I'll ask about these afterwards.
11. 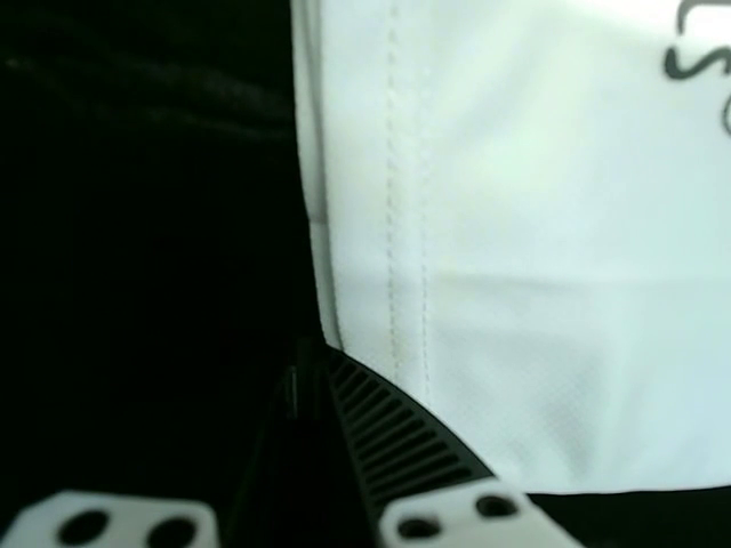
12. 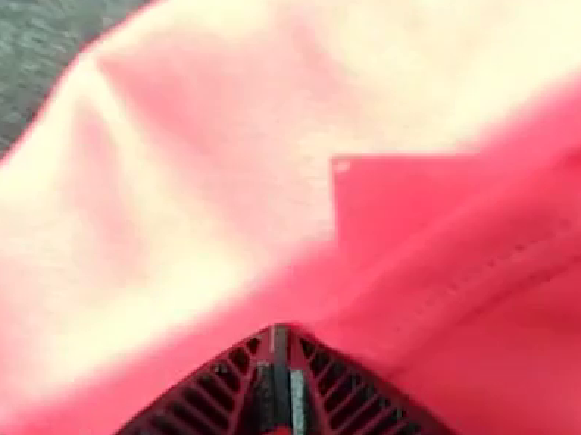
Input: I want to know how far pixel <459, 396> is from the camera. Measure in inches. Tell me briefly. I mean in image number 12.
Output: Roughly 5.3 inches from the viewpoint.
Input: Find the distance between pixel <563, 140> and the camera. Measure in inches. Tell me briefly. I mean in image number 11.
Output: Pixel <563, 140> sits about 4.9 inches away.
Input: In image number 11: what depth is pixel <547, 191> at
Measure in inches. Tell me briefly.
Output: Its depth is about 5.0 inches.
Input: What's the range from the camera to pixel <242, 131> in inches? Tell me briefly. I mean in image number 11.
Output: Depth: 4.5 inches.
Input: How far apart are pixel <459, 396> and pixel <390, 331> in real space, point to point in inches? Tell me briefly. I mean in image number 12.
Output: Best guess: 0.8 inches.
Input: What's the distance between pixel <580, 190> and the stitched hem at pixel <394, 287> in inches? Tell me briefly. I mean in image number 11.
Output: roughly 2.0 inches
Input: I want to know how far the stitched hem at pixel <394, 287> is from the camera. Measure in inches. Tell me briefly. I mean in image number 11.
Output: Looks like 5.0 inches.
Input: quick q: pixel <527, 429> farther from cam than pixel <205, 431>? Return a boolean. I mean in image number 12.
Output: True
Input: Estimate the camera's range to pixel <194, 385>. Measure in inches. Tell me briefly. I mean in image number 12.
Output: Pixel <194, 385> sits about 4.2 inches away.
